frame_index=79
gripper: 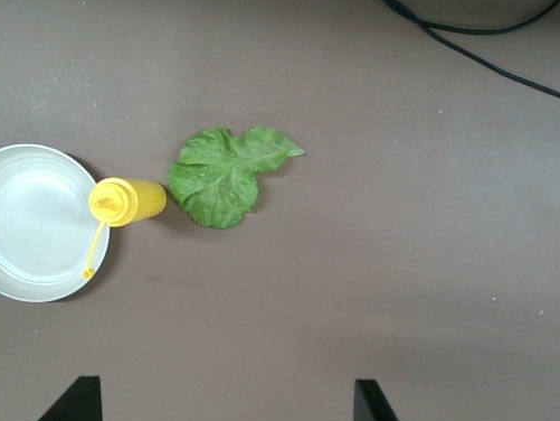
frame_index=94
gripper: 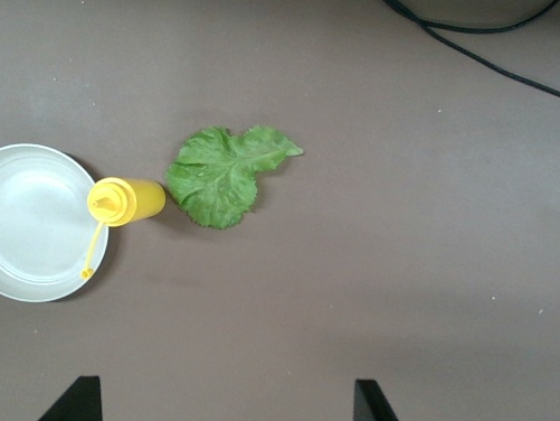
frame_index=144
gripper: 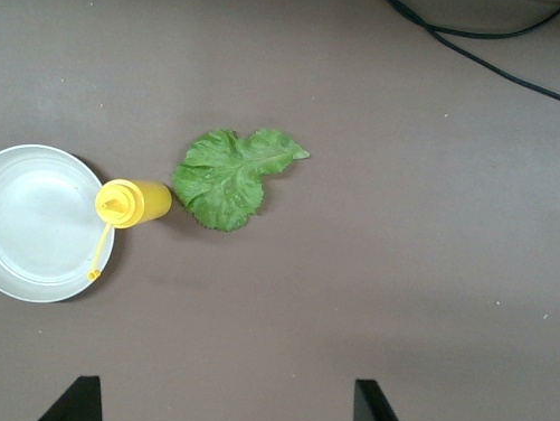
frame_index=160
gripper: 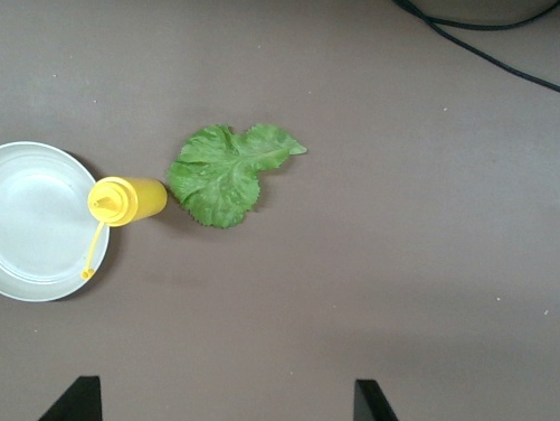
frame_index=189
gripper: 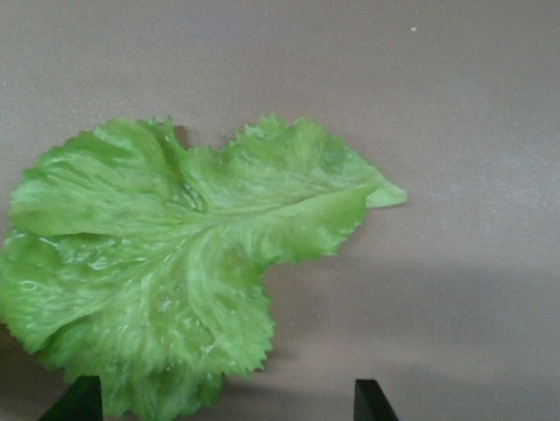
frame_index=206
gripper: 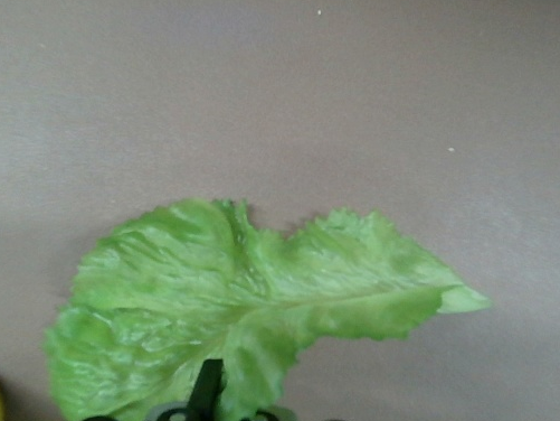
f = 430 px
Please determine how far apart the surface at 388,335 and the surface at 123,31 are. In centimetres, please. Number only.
16.4
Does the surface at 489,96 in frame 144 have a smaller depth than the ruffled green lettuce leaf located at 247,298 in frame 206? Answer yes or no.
No.
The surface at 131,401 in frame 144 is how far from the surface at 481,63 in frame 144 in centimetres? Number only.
63.0
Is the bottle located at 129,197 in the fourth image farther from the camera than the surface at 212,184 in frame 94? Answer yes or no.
No.
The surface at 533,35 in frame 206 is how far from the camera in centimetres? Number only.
19.9
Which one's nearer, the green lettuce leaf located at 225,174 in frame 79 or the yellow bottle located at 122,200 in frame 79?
yellow bottle
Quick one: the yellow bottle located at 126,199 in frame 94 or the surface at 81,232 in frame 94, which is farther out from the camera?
surface at 81,232 in frame 94
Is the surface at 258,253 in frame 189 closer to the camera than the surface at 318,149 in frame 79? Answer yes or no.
Yes.
